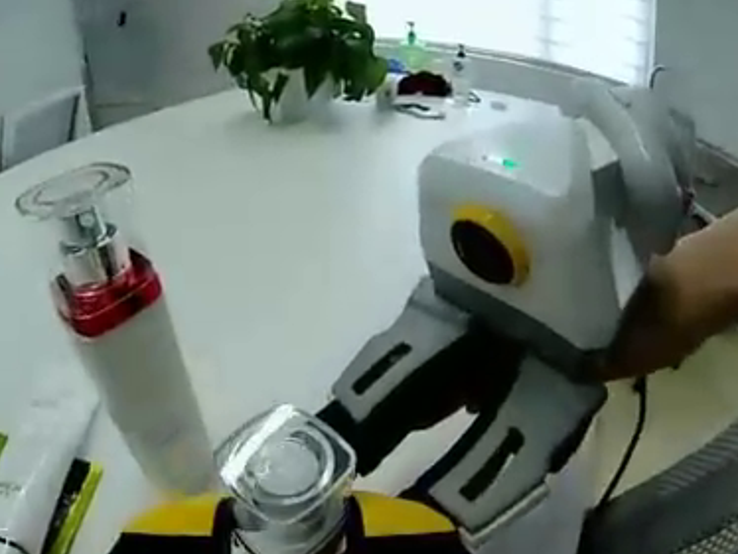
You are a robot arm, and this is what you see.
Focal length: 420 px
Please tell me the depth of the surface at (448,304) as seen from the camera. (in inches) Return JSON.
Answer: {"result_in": 6.4}
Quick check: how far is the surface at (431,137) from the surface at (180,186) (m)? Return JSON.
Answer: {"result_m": 0.518}
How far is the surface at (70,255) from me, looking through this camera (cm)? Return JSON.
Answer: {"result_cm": 11.1}
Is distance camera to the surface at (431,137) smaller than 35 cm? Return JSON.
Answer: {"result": false}
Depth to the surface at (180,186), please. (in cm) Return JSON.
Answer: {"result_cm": 55.4}
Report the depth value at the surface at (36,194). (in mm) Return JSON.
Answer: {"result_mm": 105}
